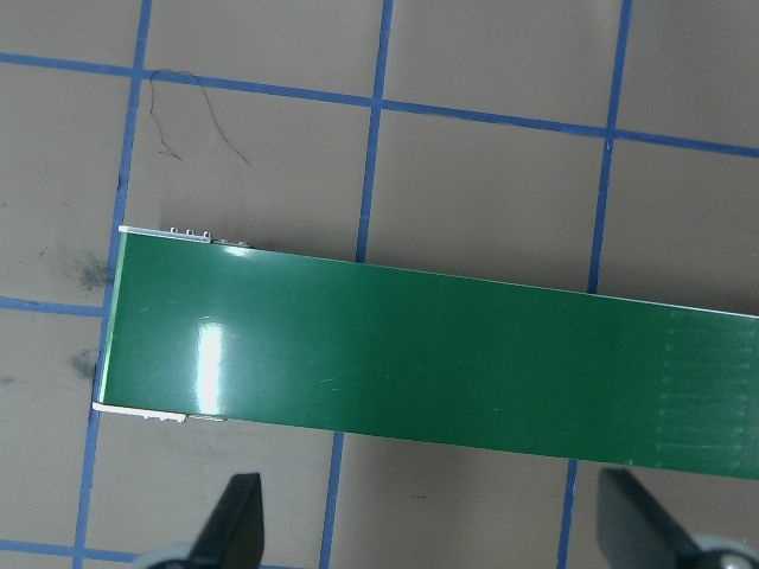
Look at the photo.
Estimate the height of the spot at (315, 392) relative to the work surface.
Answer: 7.4 cm
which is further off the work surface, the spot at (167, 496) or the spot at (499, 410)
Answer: The spot at (499, 410)
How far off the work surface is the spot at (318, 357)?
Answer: 7.4 cm
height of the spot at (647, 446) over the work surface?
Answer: 7.6 cm
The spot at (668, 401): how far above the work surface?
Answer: 7.6 cm
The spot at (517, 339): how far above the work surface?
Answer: 7.5 cm
